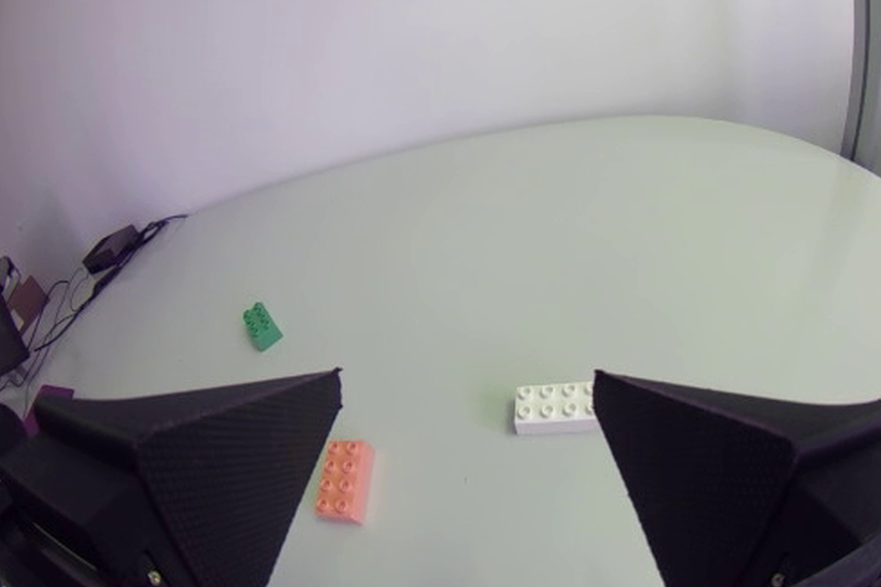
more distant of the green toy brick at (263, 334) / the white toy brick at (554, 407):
The green toy brick.
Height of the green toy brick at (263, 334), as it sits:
0.9 inches.
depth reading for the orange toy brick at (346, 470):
10.3 inches.
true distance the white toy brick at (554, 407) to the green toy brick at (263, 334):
12.5 inches.
